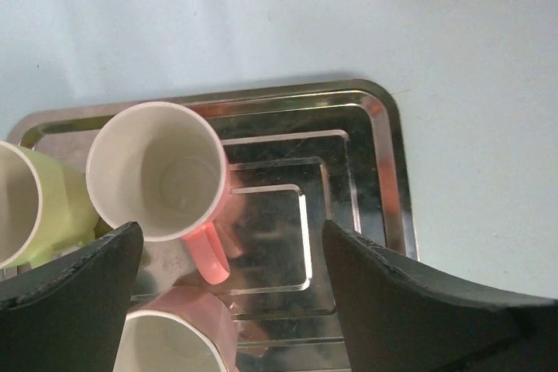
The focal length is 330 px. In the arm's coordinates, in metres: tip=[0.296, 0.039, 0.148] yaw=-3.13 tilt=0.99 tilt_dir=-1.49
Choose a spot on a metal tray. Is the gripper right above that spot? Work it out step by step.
Metal tray: pixel (310, 135)
Where the gripper would land: (249, 227)
Offset right in the picture ≈ 0.054 m
Offset up in the picture ≈ 0.080 m
Picture right, in the arm's axes = (cos(yaw), sin(yaw)) = (cos(-3.13), sin(-3.13)) = (-1.000, -0.012)
Picture up, in the arm's axes = (-sin(yaw), cos(yaw)) = (0.012, -1.000)
Move = offset right × picture right + offset up × picture up = 0.054 × (-1.000, -0.012) + 0.080 × (0.012, -1.000) = (-0.053, -0.081) m
New position = tip + move = (0.296, 0.039) + (-0.053, -0.081) = (0.243, -0.042) m
Distance to move = √((-0.053)² + (-0.081)²) = 0.097 m
Lined up (within 0.02 m)? 0.097 ≥ 0.02, so no
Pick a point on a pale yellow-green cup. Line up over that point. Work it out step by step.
Pale yellow-green cup: pixel (6, 212)
Where the gripper would land: (249, 227)
Offset right in the picture ≈ -0.190 m
Offset up in the picture ≈ 0.012 m
Picture right, in the arm's axes = (cos(yaw), sin(yaw)) = (cos(-3.13), sin(-3.13)) = (-1.000, -0.012)
Picture up, in the arm's axes = (-sin(yaw), cos(yaw)) = (0.012, -1.000)
Move = offset right × picture right + offset up × picture up = -0.190 × (-1.000, -0.012) + 0.012 × (0.012, -1.000) = (0.190, -0.010) m
New position = tip + move = (0.296, 0.039) + (0.190, -0.010) = (0.486, 0.029) m
Distance to move = √(0.190² + (-0.010)²) = 0.190 m
Lined up before moving (within 0.02 m)? 0.190 ≥ 0.02, so no
